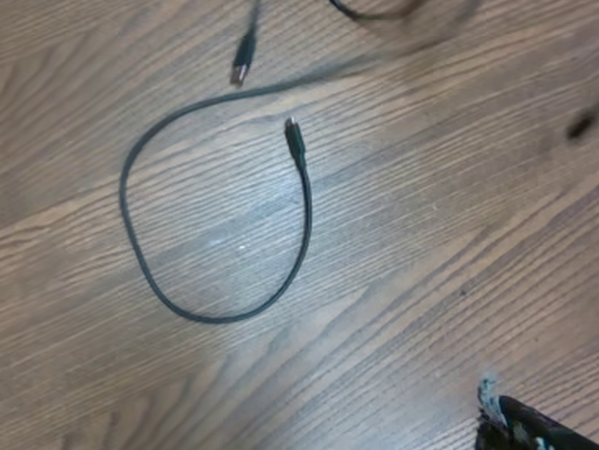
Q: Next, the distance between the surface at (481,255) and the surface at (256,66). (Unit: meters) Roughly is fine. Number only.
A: 0.23
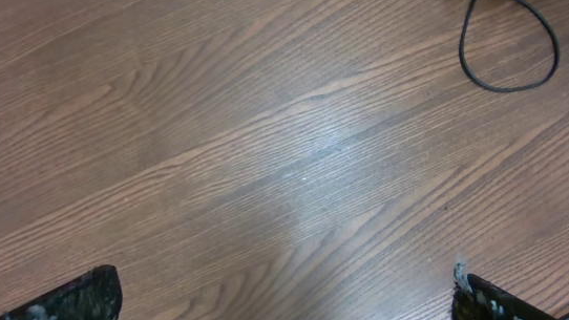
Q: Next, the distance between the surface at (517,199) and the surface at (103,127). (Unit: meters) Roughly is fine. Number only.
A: 0.51
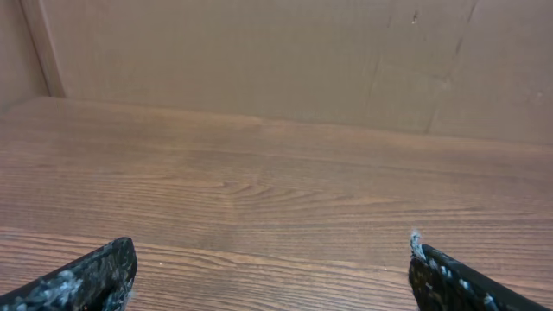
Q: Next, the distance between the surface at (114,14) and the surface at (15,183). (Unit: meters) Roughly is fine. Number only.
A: 0.36
